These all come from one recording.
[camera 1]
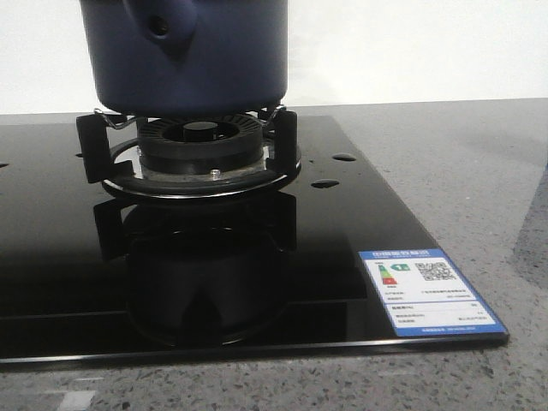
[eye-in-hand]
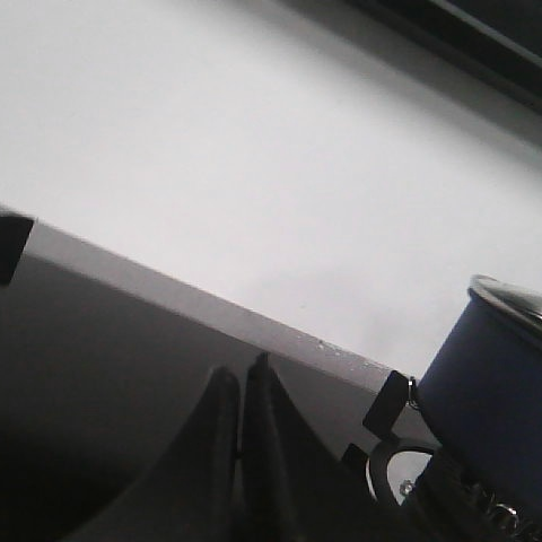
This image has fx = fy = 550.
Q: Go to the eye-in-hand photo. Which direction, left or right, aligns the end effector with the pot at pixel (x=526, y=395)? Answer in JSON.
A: {"result": "right"}
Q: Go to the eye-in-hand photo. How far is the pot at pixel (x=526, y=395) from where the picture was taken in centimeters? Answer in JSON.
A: {"result_cm": 29.2}
